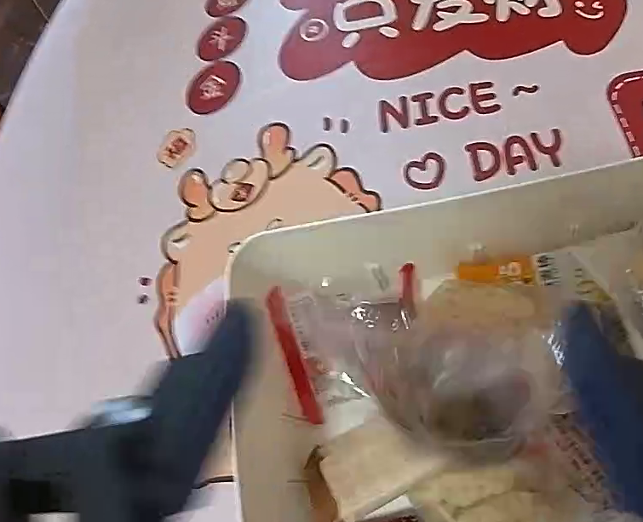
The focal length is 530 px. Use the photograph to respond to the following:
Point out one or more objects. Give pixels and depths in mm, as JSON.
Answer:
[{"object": "white tray", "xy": [494, 201], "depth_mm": 247}]

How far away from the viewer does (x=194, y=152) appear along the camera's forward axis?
41.9cm

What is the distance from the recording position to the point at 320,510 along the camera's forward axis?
258mm

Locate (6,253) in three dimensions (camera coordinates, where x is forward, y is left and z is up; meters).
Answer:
(0.443, 0.307, -0.005)

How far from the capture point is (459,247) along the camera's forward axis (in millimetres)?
282

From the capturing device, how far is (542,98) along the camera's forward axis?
34.8 centimetres

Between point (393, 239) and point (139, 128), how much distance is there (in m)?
0.295

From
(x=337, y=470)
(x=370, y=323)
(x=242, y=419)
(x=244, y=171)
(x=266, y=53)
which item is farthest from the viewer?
(x=266, y=53)

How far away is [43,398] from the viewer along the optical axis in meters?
0.369

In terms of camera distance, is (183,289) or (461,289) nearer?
(461,289)

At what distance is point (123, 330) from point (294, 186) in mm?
168

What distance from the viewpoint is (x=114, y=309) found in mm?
380

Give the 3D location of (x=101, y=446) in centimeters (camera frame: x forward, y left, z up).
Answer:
(7.9, 3.7, -3.2)

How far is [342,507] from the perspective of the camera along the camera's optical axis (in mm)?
243

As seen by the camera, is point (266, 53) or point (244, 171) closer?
point (244, 171)

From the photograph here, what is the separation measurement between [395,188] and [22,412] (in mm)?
349

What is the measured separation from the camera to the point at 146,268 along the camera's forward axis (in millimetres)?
386

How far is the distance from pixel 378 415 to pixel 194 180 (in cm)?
23.5
